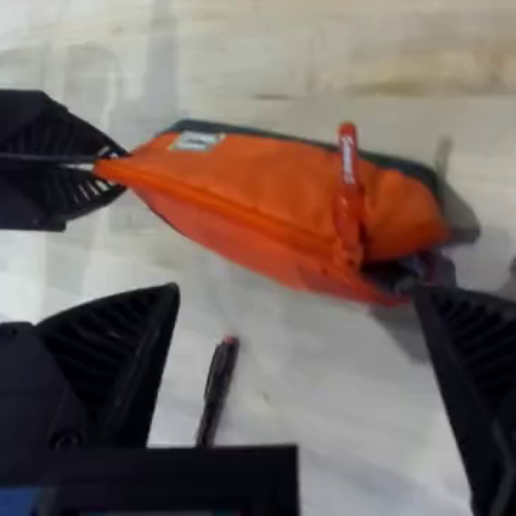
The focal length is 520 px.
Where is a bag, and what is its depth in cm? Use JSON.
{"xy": [314, 209], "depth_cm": 26.8}
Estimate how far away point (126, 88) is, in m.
0.447
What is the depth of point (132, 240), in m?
0.450
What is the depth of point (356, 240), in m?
0.252
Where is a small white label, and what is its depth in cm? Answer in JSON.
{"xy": [199, 142], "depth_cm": 34.2}
